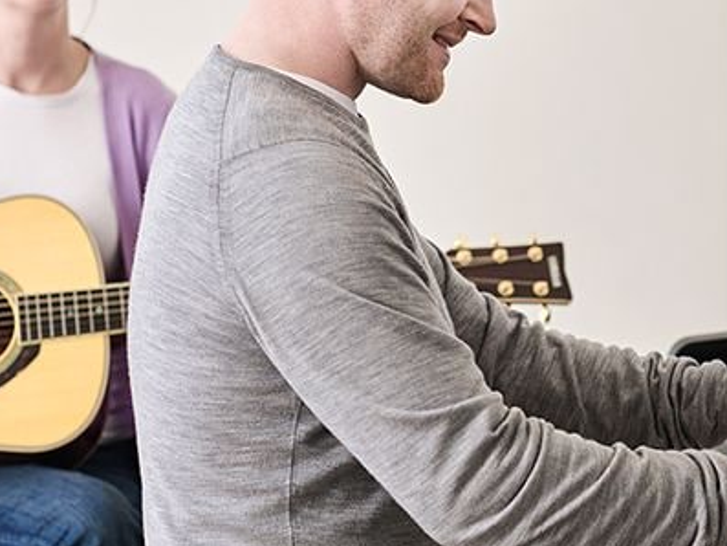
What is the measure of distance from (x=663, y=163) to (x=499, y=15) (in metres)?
0.48

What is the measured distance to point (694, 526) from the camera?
1454 mm

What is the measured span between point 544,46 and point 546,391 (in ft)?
7.70

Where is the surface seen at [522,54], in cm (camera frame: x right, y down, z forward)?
(34, -46, 411)

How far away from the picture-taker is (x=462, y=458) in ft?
4.65

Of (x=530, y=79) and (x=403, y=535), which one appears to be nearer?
(x=403, y=535)

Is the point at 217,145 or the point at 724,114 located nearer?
the point at 217,145

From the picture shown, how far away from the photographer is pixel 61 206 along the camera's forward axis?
2428mm

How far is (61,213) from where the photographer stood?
95.6 inches

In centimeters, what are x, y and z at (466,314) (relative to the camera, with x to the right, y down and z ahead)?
(10, 4, 185)

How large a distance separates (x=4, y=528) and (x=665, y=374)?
0.79m

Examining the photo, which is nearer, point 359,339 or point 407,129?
point 359,339

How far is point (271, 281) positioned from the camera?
1439 mm

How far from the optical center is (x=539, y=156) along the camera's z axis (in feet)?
13.6

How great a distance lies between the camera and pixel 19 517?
219 cm

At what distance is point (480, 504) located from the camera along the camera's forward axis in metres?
1.43

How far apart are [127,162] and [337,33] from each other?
1.04m

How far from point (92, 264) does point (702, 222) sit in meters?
2.09

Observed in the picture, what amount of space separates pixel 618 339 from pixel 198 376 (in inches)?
109

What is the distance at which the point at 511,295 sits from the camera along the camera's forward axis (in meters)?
2.24

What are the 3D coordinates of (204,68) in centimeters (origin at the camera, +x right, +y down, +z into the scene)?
(-13, -17, 158)
